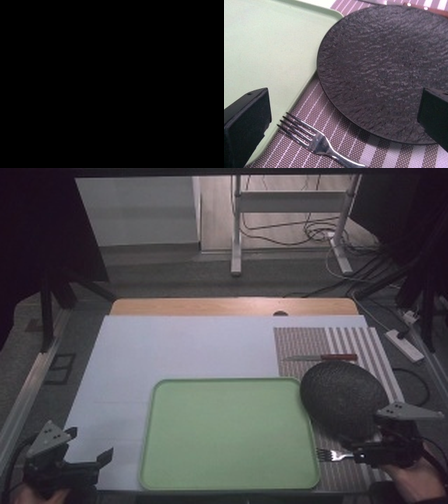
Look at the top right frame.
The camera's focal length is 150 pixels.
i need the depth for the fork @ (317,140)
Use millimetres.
Its depth is about 172 millimetres.
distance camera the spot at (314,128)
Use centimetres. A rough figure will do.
It's roughly 18 centimetres from the lens.
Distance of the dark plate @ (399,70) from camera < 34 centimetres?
Yes
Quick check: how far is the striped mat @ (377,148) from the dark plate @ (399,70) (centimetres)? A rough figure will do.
Best guess: 10 centimetres.
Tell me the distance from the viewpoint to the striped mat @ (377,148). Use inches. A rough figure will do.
Maybe 7 inches.
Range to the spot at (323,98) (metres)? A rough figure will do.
The camera is 0.20 metres from the spot at (323,98).
